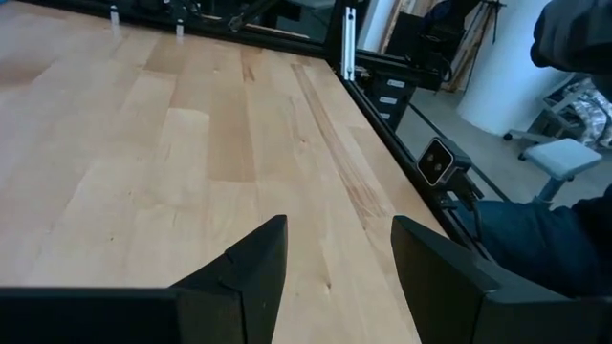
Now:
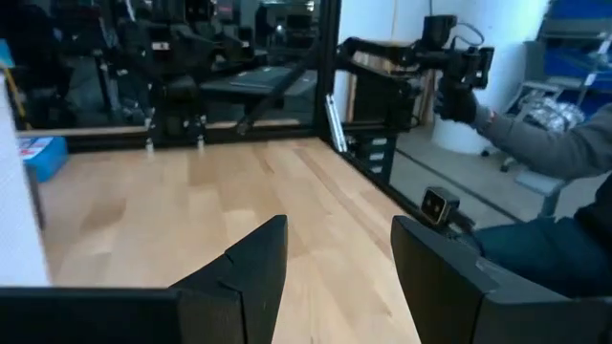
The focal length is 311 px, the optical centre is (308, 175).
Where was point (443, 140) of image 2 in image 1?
[468, 111]
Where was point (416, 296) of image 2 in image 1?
on the gripper
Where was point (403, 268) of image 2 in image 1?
on the gripper
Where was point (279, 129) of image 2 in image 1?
[282, 38]
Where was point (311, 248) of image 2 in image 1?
[261, 175]
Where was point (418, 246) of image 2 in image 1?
on the gripper
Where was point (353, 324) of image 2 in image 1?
hidden
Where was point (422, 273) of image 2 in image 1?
on the gripper
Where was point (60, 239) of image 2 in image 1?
out of view
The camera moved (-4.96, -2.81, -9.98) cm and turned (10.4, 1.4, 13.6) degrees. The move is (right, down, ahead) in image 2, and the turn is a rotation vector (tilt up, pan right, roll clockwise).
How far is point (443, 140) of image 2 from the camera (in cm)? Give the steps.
In image 1: (468, 111)
Lens distortion: small
With the camera's turn undone = (468, 111) rotated by (-10.4, -1.4, -13.6) degrees = (442, 135)
Shift in y = 135 - 140 = -5 px, too small to triangulate
Depth: about 264.0 cm
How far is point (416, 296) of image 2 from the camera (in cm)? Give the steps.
In image 1: it moves with the camera, so can't triangulate
Depth: about 8.6 cm
